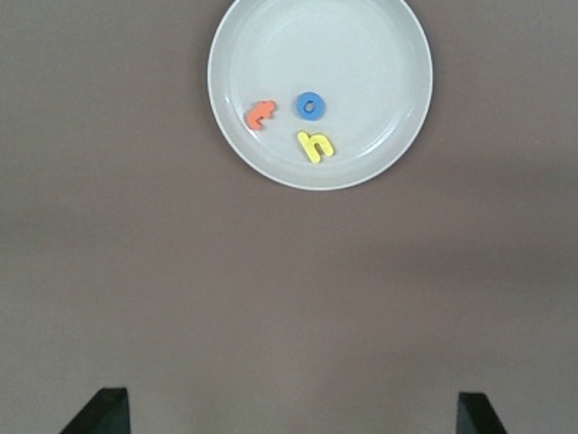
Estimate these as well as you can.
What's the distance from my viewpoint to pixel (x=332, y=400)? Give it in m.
0.640 metres.
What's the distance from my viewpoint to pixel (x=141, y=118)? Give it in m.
0.533 metres.
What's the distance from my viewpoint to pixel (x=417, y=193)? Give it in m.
0.547 metres.
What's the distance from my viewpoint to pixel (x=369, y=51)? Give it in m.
0.495 metres.
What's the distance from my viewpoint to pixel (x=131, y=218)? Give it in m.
0.570 metres.
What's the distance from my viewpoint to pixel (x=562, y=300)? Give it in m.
0.583 metres.
